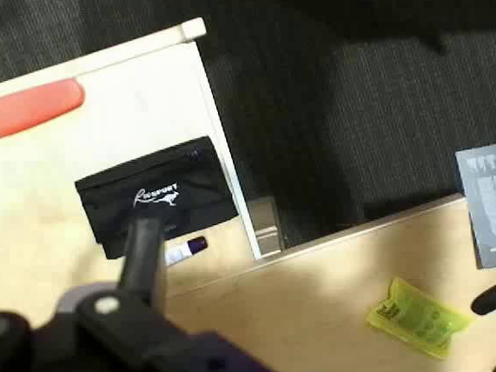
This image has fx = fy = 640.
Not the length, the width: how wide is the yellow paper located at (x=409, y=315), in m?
0.057m
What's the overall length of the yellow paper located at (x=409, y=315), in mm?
85mm
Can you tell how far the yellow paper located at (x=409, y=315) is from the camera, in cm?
69.9cm
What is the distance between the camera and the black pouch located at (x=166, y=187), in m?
0.753m
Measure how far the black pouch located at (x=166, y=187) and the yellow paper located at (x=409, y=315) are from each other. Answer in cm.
31.0cm
